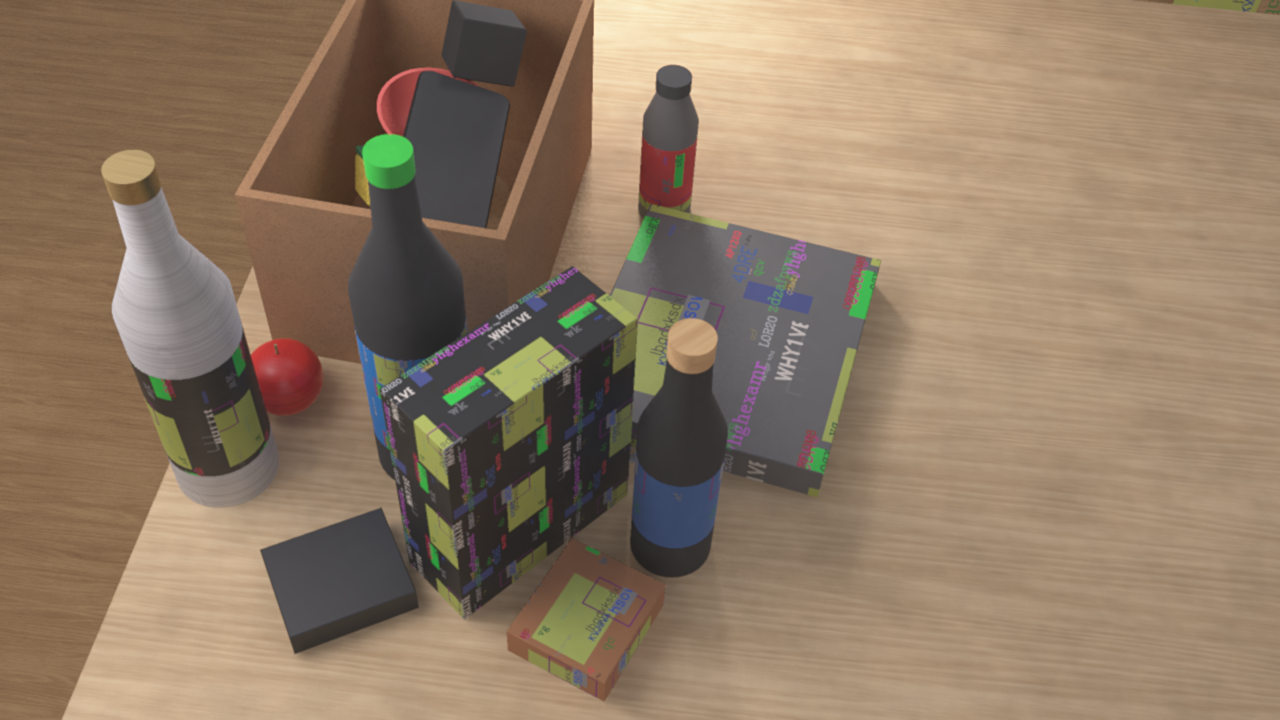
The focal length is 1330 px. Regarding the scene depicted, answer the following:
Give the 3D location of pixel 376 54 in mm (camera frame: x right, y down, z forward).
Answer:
(-235, -273, 1190)

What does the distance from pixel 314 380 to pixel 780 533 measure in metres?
0.373

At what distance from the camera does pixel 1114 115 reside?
1327 mm

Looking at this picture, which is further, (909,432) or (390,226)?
(909,432)

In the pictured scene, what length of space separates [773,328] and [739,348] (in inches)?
1.44

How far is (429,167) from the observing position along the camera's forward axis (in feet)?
3.355

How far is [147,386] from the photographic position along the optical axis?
2.914 feet

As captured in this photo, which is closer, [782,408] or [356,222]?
[356,222]

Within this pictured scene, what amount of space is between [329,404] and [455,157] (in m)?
0.219

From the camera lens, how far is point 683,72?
110.2cm

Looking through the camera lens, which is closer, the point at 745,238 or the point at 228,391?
the point at 228,391

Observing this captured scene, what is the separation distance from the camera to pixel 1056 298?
1161mm

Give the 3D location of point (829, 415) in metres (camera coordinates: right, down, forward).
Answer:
(0.146, 0.043, 1.027)

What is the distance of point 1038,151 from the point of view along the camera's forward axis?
128.7 centimetres

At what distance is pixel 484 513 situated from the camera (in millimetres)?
863

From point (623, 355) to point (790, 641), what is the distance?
0.789 ft

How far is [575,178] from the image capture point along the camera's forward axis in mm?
1197
